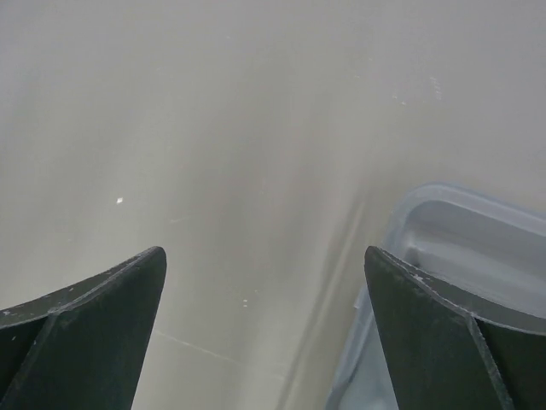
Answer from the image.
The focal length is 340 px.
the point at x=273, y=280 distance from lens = 35.3 cm
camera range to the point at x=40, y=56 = 41.9 cm
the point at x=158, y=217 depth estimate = 37.2 cm
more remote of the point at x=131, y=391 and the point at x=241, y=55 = the point at x=241, y=55
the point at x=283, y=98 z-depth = 39.4 cm
